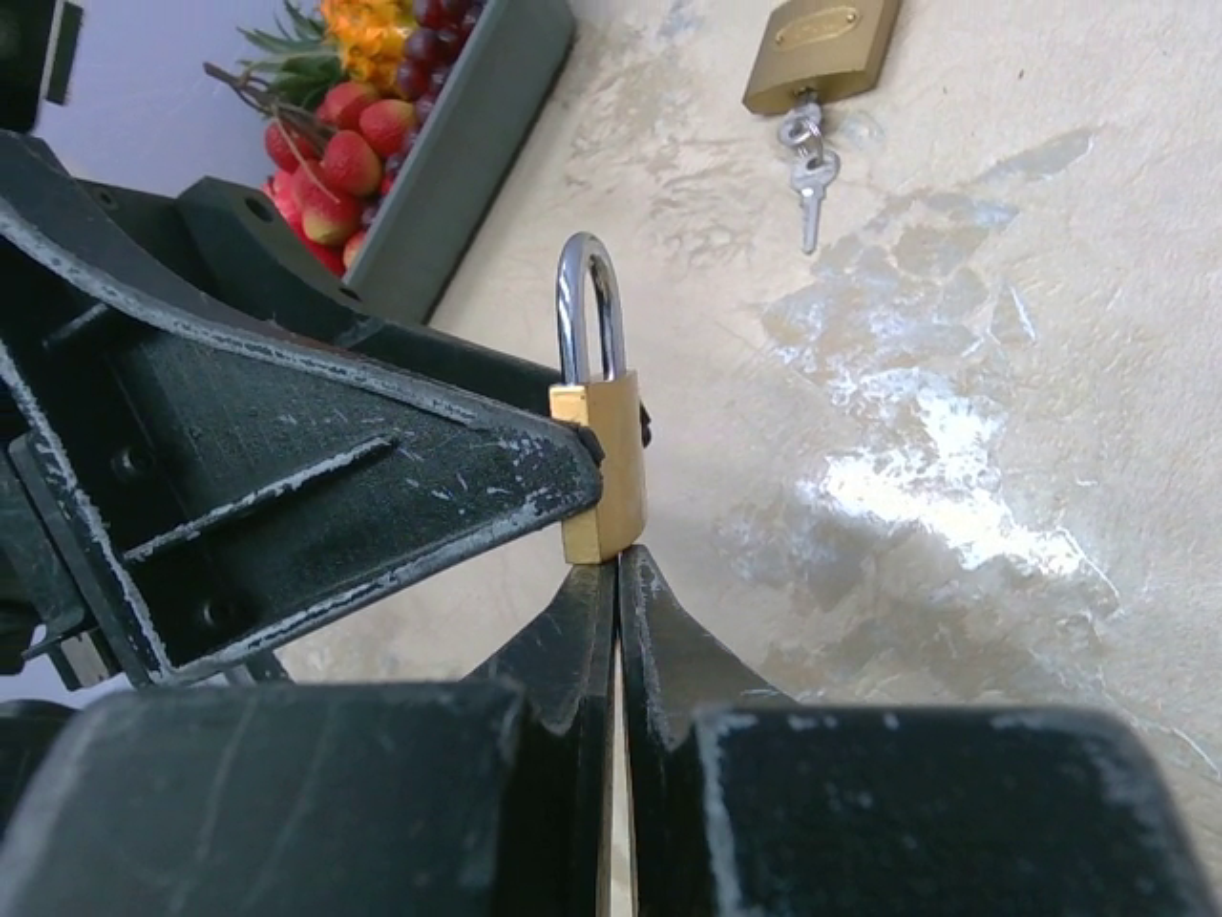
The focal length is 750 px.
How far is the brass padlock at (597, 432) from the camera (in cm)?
13.1
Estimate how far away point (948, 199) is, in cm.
24.7
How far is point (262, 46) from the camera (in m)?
0.554
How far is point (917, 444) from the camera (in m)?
0.227
